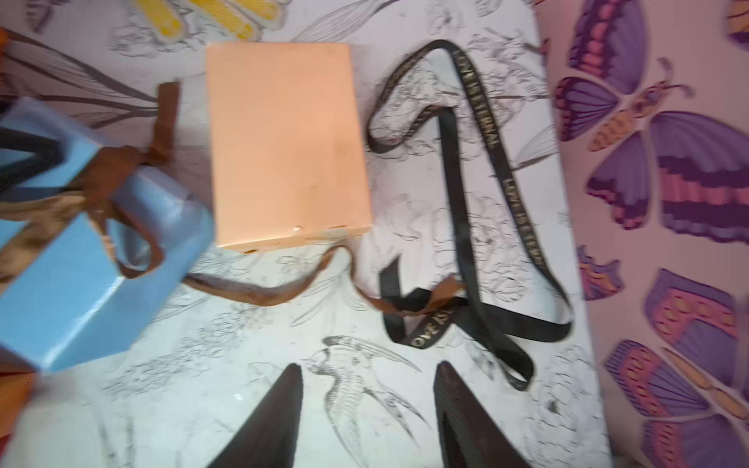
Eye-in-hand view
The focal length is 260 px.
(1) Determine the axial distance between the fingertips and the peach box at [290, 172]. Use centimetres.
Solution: 15.7 centimetres in the pointing direction.
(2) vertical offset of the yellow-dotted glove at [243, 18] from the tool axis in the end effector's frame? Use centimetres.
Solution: The TCP, moving up or down in the tool frame to center on the yellow-dotted glove at [243, 18], needs to go 15.3 centimetres up.
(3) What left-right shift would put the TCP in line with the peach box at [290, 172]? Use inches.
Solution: Roughly 2.7 inches left for the peach box at [290, 172].
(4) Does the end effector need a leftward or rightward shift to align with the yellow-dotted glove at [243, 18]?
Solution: For the yellow-dotted glove at [243, 18], it's left.
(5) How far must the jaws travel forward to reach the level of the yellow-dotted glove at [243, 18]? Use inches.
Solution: Roughly 11.7 inches ahead of the tips.
